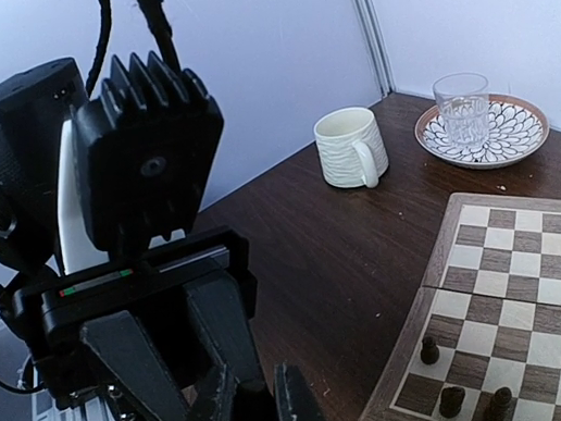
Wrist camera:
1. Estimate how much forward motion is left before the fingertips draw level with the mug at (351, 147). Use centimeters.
39.6 cm
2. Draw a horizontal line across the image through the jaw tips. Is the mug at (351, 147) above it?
yes
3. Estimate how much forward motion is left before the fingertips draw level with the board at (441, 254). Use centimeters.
21.1 cm
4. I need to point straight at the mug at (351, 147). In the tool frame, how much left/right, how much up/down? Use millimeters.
135 mm right / 58 mm down
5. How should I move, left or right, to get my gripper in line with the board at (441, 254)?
right
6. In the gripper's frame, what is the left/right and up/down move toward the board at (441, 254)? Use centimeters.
19.0 cm right / 10.7 cm down
